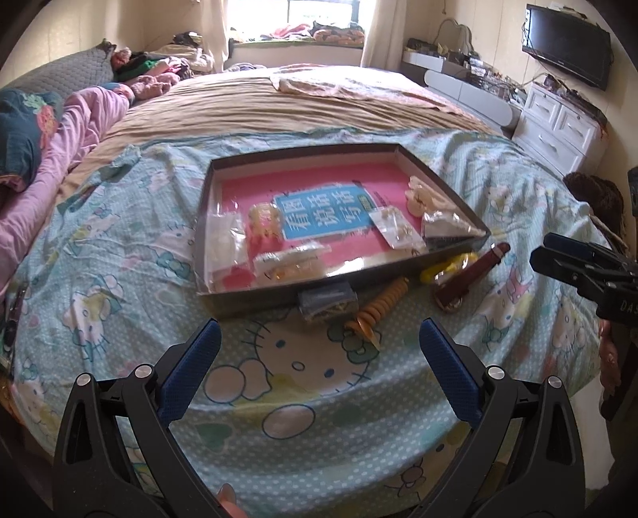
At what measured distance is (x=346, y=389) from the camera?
15.9 centimetres

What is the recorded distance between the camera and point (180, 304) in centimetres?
19.7

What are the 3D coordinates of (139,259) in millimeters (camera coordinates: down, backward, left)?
(6, -230, 208)

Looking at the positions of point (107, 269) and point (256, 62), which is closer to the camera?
point (107, 269)

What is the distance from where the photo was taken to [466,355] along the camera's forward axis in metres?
0.075

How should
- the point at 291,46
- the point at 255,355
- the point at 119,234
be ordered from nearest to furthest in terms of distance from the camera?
1. the point at 255,355
2. the point at 119,234
3. the point at 291,46

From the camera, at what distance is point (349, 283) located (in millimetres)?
187

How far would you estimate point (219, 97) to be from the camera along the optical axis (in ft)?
2.458

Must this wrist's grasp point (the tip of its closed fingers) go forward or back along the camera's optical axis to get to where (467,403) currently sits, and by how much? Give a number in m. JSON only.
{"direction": "back", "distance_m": 0.070}

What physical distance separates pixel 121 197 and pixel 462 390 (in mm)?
488

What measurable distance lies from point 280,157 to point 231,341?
0.863 ft

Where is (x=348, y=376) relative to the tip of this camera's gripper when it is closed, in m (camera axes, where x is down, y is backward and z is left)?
(0.057, -0.036, -0.023)

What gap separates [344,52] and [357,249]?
113.92 inches

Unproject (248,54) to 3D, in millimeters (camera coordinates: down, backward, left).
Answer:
(-2168, -1934, 757)

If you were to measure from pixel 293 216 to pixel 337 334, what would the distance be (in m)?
0.146

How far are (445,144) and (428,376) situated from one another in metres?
0.477

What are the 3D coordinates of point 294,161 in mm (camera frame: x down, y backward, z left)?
(-138, -345, 36)

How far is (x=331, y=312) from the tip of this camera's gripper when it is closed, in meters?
0.050

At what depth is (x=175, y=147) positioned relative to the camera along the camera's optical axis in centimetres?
43.6

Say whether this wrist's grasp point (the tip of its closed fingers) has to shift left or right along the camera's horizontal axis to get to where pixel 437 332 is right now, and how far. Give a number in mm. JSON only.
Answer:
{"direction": "right", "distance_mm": 51}

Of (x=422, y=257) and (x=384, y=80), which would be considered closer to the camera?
(x=422, y=257)

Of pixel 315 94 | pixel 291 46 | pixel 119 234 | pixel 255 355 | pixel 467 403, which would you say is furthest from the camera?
pixel 291 46

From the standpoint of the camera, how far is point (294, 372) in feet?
0.549

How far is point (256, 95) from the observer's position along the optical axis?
70.7cm

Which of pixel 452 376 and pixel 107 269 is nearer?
pixel 452 376

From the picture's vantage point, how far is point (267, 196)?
307 millimetres

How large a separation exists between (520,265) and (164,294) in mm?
421
